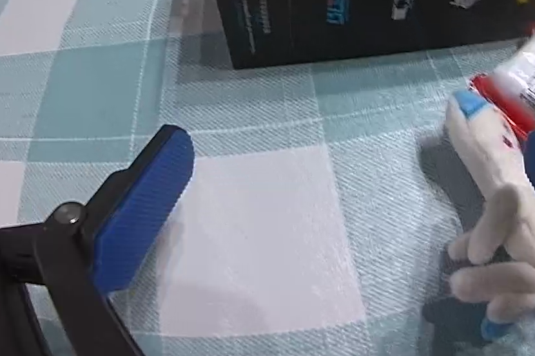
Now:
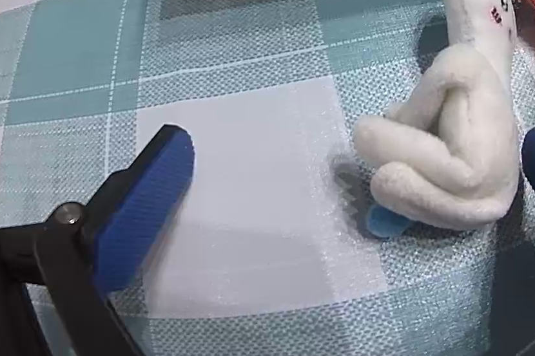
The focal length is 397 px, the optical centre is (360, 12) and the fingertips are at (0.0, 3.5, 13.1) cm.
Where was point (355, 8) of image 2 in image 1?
[348, 87]
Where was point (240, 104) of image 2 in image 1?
[248, 163]
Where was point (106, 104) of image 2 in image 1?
[126, 154]
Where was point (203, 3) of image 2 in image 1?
[215, 72]
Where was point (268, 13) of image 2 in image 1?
[273, 86]
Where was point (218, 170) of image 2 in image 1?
[226, 216]
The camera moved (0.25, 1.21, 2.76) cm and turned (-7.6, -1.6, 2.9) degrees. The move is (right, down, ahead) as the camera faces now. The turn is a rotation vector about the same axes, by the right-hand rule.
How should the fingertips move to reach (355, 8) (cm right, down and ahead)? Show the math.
In image 1: (348, 87)
Lens distortion: small
Corrected for the turn = (348, 87) rotated by (7.6, 1.6, -2.9) degrees = (362, 34)
Shift in y = 34 - 8 = 26 px
Pixels from centre = 34 - 12 = 22 px
Depth = (focal length · move down - pixels from centre · move ahead) / shift = (397 · 1.21 - 22 · 2.76) / 26 = (480.37 - 60.72) / 26 = 419.65 / 26 = 16.1 cm
Right of the camera = (x - centre x) · depth / focal length = (355 - 360) · 16.1 / 397 = -0.2 cm
Down from the camera = (y - centre y) · depth / focal length = (8 - 12) · 16.1 / 397 = -0.2 cm
Offset = (right, down, depth) - fingertips = (-0.2, -0.2, 16.1) - (0.0, 3.5, 13.1) = (-0.2, -3.7, 3.0) cm
Is that point where the fingertips would close? no
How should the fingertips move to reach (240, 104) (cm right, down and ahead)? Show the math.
In image 1: (248, 163)
Lens distortion: too large to triangulate
Depth by eye ≈ 13.1 cm
Right of the camera ≈ -4.1 cm
Down from the camera ≈ 3.2 cm
Offset = (right, down, depth) - fingertips = (-4.1, 3.2, 13.1) - (0.0, 3.5, 13.1) = (-4.1, -0.3, 0.0) cm
Is that point where the fingertips would close? maybe
